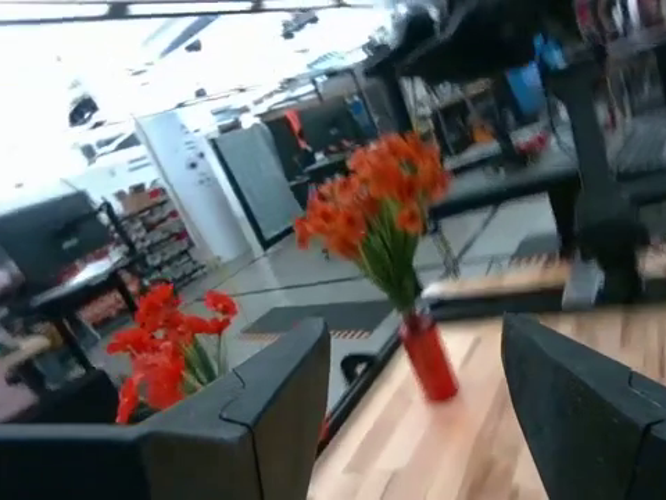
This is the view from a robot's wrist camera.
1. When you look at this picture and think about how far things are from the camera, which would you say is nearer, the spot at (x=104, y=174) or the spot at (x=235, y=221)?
spot at (x=104, y=174)
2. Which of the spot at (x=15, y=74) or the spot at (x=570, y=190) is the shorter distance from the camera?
spot at (x=570, y=190)
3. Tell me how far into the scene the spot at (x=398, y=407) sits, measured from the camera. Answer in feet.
2.1
